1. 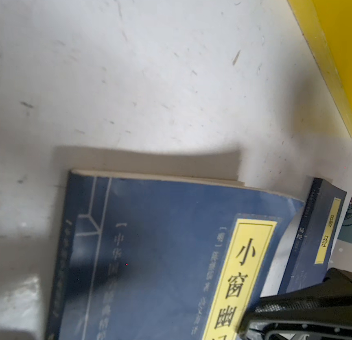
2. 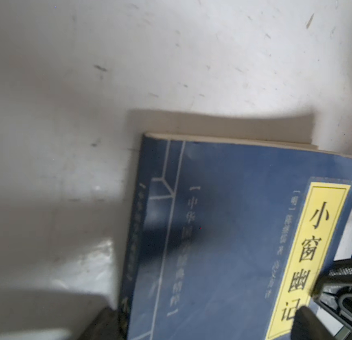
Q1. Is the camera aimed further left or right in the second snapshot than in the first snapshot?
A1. Left.

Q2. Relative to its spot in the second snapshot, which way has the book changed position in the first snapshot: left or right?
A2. Left.

